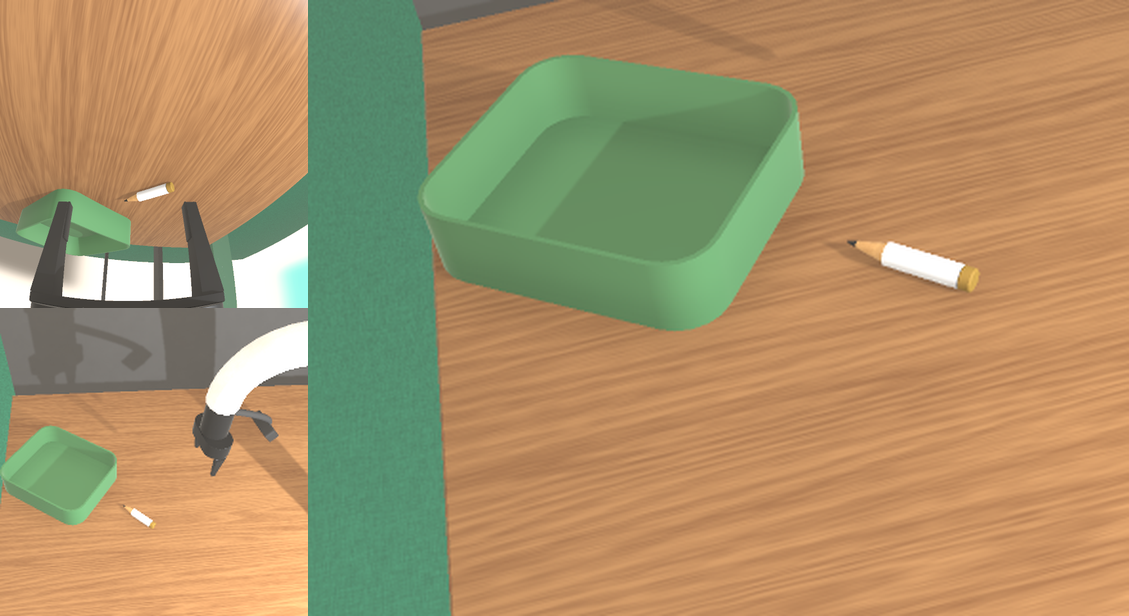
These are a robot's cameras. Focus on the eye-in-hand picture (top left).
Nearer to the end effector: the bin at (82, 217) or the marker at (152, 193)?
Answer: the marker
